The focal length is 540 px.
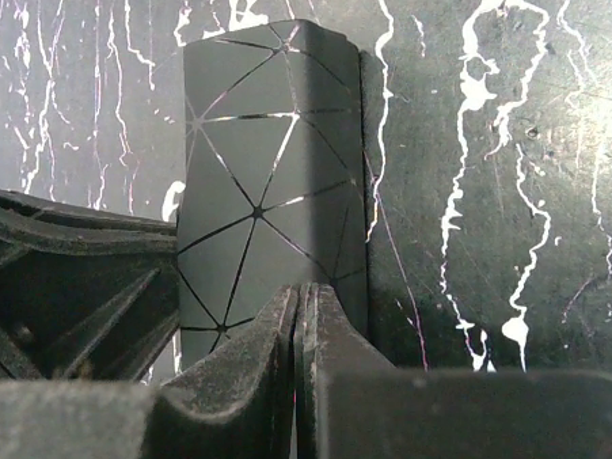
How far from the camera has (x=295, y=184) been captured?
0.501ft

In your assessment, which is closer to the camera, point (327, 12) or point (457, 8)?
point (457, 8)

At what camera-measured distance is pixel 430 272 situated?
0.537 feet

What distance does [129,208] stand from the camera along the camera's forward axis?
25.2cm

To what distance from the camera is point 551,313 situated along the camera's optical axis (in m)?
0.143

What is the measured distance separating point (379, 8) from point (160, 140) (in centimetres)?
11.4

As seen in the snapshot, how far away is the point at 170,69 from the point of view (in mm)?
233

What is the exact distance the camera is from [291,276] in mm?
153

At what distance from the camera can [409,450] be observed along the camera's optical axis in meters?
0.031

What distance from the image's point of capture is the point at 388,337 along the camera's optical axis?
0.173 m

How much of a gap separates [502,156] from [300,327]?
0.077 m

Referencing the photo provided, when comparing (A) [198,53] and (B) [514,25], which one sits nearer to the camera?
(B) [514,25]

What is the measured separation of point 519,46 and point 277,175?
7.7 centimetres

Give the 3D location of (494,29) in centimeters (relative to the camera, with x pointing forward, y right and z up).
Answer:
(15.0, 5.4, 5.7)

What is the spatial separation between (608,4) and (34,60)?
284 mm

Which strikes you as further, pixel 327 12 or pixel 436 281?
pixel 327 12

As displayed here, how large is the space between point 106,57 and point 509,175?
0.658 feet

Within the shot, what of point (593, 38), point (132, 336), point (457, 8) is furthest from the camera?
point (132, 336)

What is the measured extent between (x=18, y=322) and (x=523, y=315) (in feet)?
0.451

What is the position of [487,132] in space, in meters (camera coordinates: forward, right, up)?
(0.152, 0.053, 0.028)

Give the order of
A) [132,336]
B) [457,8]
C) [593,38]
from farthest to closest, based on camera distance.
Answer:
[132,336], [457,8], [593,38]

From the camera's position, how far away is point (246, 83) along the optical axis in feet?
0.520

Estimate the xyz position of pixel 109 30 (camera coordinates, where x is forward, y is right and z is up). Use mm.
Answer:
(258, -94, 95)
